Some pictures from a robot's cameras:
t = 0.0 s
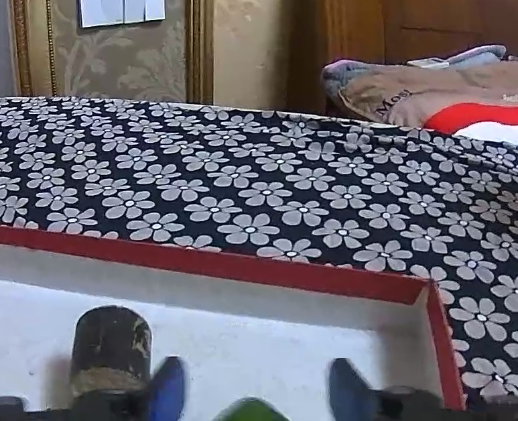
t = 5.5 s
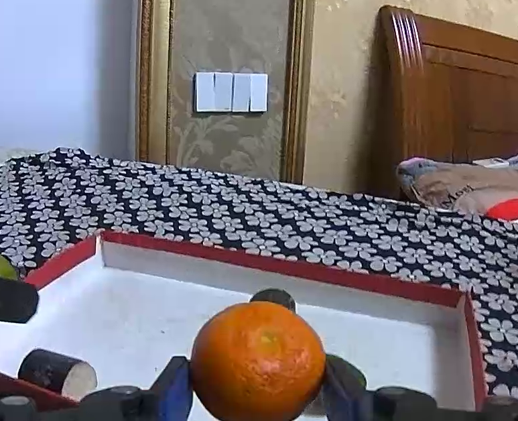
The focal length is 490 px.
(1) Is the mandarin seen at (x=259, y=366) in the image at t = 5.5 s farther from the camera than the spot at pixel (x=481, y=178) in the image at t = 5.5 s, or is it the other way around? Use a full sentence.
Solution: It's the spot at pixel (x=481, y=178) in the image at t = 5.5 s.
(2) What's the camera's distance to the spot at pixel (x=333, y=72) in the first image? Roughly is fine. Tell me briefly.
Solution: About 107 cm.
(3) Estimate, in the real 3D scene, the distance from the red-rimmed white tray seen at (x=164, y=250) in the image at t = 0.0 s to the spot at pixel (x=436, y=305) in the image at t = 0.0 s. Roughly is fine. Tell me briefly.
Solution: My estimate is 13 cm.
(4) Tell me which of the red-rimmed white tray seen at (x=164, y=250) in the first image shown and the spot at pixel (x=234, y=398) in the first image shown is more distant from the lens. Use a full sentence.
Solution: The red-rimmed white tray seen at (x=164, y=250) in the first image shown is the farther one.
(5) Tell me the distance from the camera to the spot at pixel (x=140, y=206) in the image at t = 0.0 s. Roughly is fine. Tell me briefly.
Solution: It's roughly 36 cm from the lens.
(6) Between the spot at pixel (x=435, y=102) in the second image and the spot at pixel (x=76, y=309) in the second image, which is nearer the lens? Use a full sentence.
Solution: The closer one is the spot at pixel (x=76, y=309) in the second image.
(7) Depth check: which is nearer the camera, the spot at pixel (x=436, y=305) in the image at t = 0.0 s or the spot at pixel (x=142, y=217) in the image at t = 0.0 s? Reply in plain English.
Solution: Looks like the spot at pixel (x=436, y=305) in the image at t = 0.0 s.
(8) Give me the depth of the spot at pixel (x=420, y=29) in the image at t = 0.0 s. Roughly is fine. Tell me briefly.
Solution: 124 cm, roughly.
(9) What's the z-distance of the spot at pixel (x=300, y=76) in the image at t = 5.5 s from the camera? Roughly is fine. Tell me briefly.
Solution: Estimated at 118 cm.
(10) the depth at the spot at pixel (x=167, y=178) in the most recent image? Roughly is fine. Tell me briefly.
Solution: About 74 cm from the camera.
